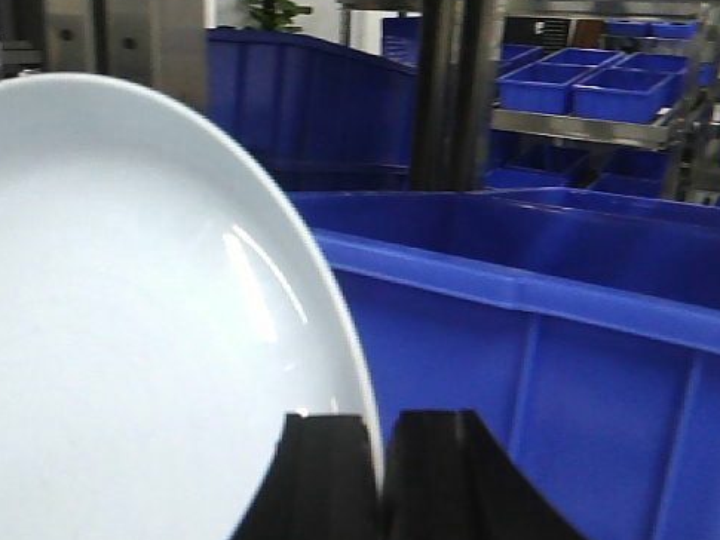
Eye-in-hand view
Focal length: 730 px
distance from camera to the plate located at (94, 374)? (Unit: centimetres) 17.4 cm
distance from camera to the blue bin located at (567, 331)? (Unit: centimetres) 32.2 cm
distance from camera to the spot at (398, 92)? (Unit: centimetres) 110.6 cm
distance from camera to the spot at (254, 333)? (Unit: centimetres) 16.5 cm
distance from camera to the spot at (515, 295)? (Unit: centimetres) 32.4 cm
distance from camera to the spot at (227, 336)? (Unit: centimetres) 16.7 cm
